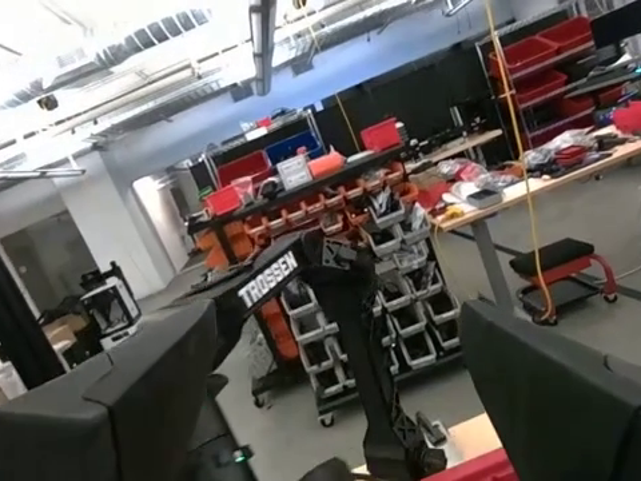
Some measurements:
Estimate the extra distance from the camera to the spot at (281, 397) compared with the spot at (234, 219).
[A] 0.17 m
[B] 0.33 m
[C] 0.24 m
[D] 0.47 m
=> D
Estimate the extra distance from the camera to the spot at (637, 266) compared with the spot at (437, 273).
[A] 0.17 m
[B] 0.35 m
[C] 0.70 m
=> B
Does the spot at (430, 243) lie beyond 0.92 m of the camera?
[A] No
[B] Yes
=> B
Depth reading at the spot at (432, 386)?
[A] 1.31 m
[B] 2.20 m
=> B
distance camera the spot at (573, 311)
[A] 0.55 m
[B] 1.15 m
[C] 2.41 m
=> C
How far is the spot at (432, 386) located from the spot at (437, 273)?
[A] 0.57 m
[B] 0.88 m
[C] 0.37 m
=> A
